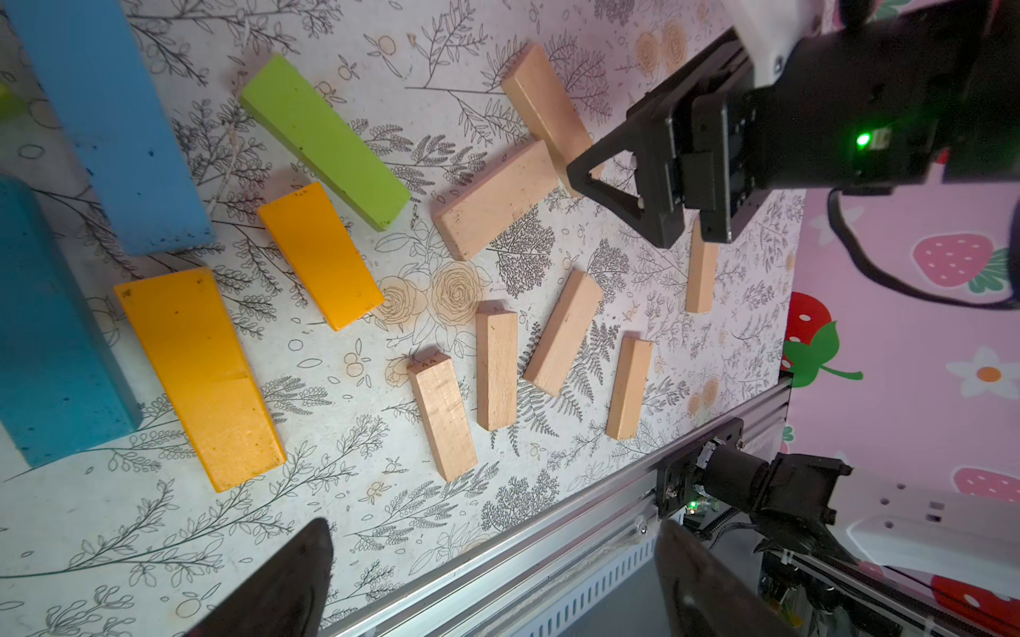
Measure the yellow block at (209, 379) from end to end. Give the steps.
Physical span ≈ 8.9 cm
Edge pixels: (161, 276), (255, 476)
Apparent span = √((255 − 161)² + (476 − 276)²) = 221 px
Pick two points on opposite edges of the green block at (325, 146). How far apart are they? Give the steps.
Physical span ≈ 2.6 cm
Edge pixels: (307, 165), (347, 125)
Apparent span = √((347 − 307)² + (165 − 125)²) = 57 px
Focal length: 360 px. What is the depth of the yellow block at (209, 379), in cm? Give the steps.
Depth = focal length × physical span / apparent span = 360 × 8.9 / 221 = 14.5 cm
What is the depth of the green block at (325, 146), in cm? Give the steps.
Depth = focal length × physical span / apparent span = 360 × 2.6 / 57 = 16.4 cm
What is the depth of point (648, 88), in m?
0.296
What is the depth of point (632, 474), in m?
0.374
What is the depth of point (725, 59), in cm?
16.2
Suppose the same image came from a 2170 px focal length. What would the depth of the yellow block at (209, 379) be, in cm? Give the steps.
Depth = focal length × physical span / apparent span = 2170 × 8.9 / 221 = 87.4 cm
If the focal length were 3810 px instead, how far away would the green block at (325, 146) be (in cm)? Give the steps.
Depth = focal length × physical span / apparent span = 3810 × 2.6 / 57 = 173.8 cm
